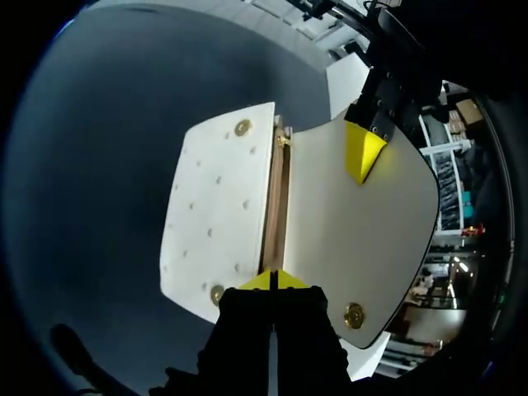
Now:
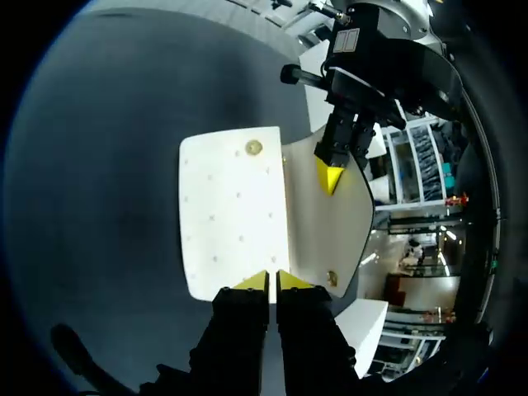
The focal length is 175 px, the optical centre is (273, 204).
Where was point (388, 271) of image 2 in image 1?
hidden
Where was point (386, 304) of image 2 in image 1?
[389, 332]
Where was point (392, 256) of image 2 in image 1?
hidden
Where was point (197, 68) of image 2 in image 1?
[220, 66]
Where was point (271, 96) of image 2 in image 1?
[295, 104]
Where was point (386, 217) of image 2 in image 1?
hidden
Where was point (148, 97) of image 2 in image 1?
[167, 89]
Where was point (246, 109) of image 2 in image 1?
hidden
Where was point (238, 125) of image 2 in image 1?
hidden
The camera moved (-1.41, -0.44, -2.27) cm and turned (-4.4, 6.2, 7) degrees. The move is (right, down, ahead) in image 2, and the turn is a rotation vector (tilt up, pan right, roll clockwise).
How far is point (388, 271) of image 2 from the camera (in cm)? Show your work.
Match in image 1: hidden, so can't triangulate
Estimated depth ≈ 341.8 cm
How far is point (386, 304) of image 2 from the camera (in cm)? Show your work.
Match in image 1: (389, 332)
Lens distortion: too large to triangulate
Estimated depth ≈ 49.6 cm
